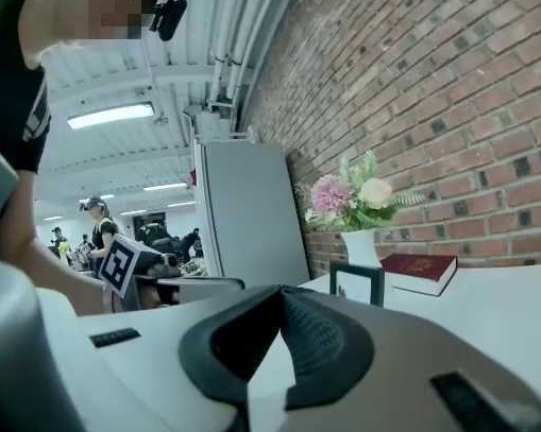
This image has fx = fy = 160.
Input: Report the depth value at the red book @ (421, 272).
Output: 30 cm
Input: Could you check which is nearer to the camera, the point at (225, 160) or the point at (423, 240)?
Output: The point at (423, 240)
Input: What's the distance to the point at (345, 265) from the camera position?
Output: 26 cm
Input: What is the depth value of the point at (408, 81)?
Output: 29 cm
Input: What's the distance from my viewpoint to the point at (357, 243)?
Output: 25 cm
Input: distance camera the point at (423, 169)
Output: 35 cm
Input: camera to the point at (181, 214) distance pls
Output: 456 cm
